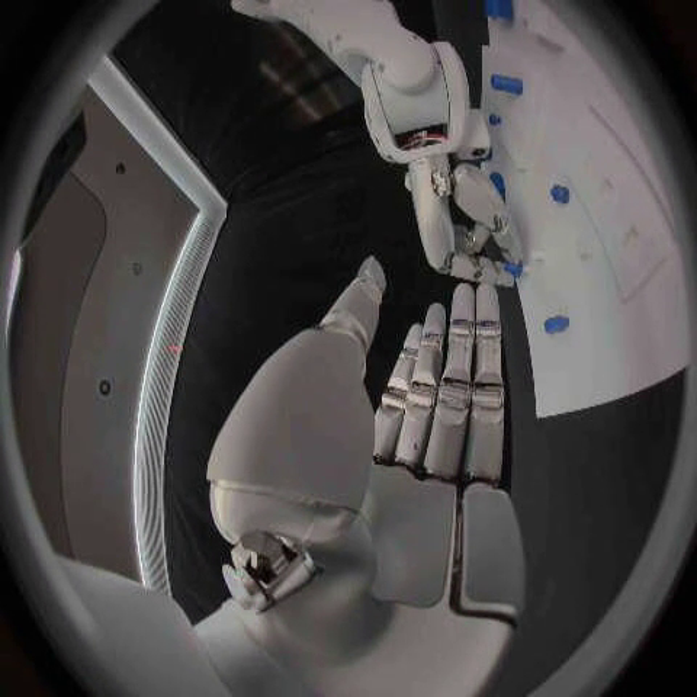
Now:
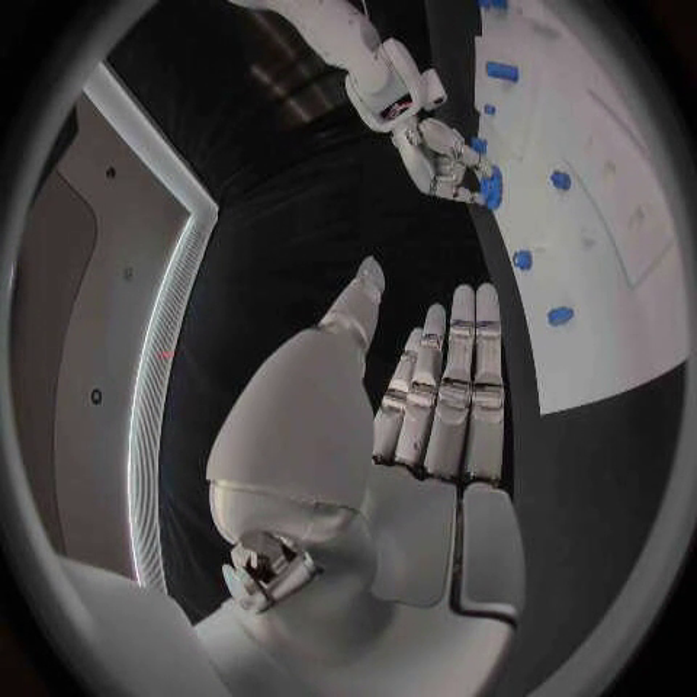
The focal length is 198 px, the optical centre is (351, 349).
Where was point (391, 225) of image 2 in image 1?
[398, 227]
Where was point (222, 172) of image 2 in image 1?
[231, 170]
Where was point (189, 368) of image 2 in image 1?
[196, 362]
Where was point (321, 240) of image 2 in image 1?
[329, 240]
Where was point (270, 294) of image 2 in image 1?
[278, 292]
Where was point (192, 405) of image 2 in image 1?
[199, 399]
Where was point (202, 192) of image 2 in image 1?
[211, 190]
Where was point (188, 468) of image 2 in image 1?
[193, 460]
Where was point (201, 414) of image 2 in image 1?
[207, 408]
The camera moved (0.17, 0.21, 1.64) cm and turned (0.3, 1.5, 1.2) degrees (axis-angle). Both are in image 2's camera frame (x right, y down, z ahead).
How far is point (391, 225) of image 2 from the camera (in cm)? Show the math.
Match in image 1: (398, 227)
Lens distortion: too large to triangulate
Depth by eye: about 81.4 cm
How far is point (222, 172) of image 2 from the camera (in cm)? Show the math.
Match in image 1: (231, 170)
Lens distortion: too large to triangulate
Depth by eye: about 115.5 cm
